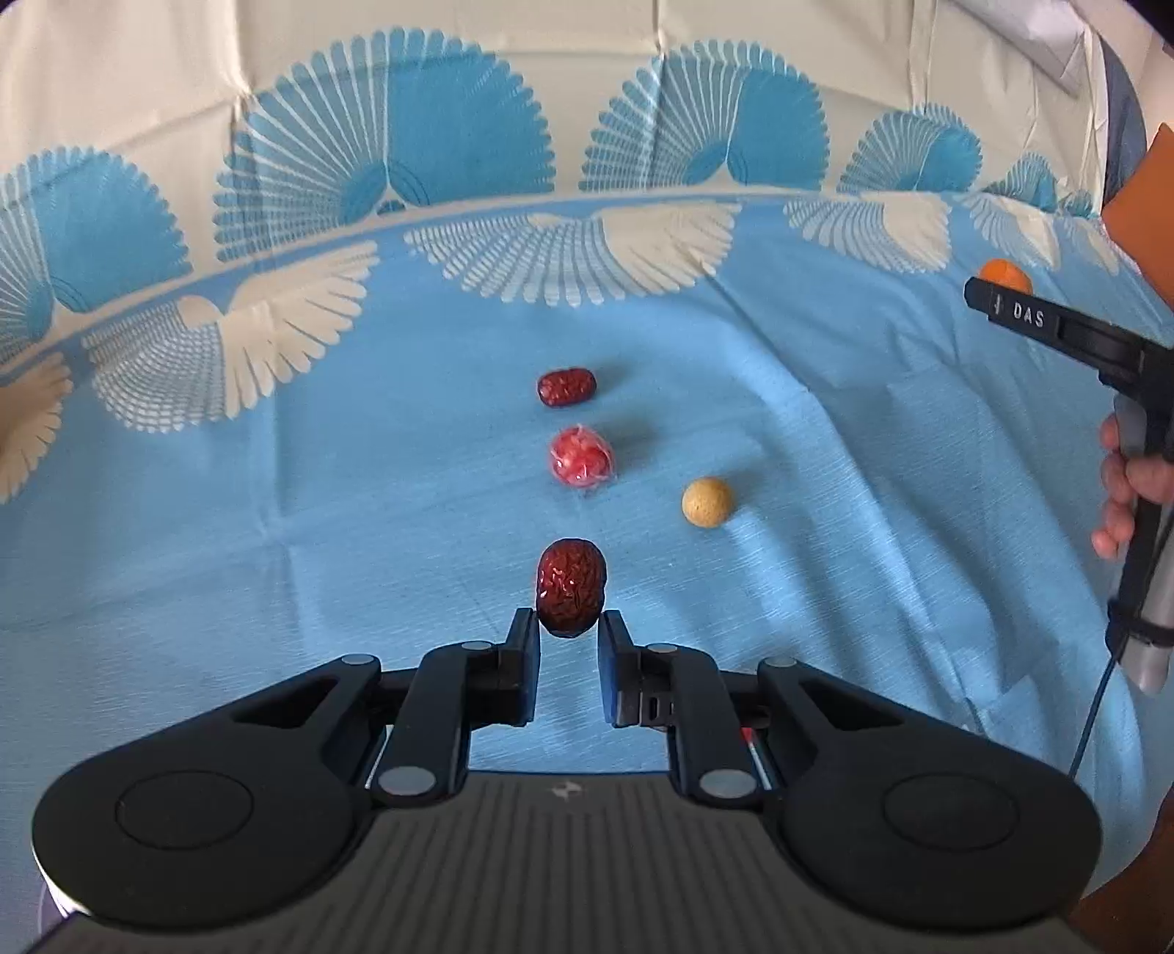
the depth move for the wrapped red fruit seen at <582, 457> to reach the wrinkled dark red date, relative to the camera, is closer
In distance from the camera, the tan round fruit seen at <706, 501> compared with the wrinkled dark red date is farther.
